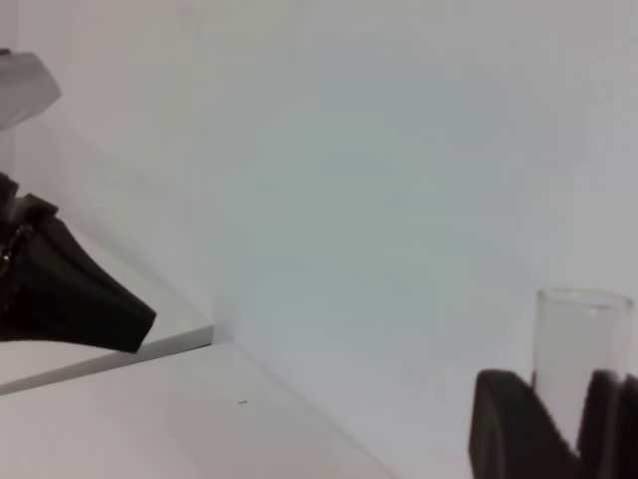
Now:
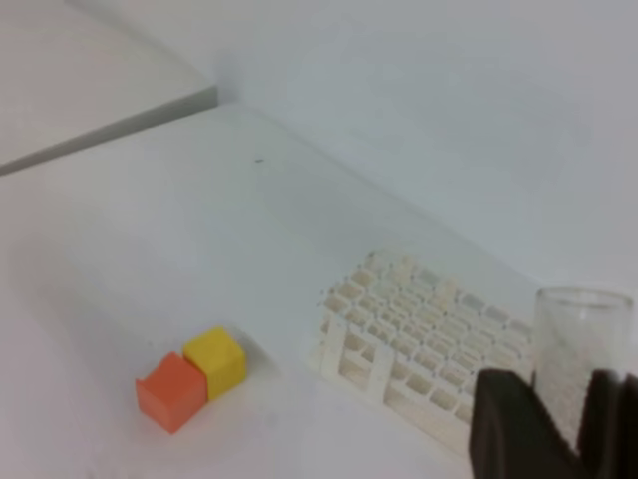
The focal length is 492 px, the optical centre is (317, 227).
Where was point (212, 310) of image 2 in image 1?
out of view
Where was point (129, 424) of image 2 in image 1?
out of view
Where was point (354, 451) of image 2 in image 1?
out of view
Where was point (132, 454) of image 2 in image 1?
out of view
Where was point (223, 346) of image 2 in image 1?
out of view
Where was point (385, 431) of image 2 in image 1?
out of view
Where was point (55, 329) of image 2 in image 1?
out of view
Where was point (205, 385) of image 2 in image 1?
out of view
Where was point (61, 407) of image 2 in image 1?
out of view
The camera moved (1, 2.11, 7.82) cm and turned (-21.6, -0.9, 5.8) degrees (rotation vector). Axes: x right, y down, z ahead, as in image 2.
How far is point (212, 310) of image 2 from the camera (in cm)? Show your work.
Match in image 1: out of view, so can't triangulate
Depth ≈ 51.8 cm
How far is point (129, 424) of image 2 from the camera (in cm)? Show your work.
Match in image 1: out of view, so can't triangulate
Depth ≈ 41.6 cm
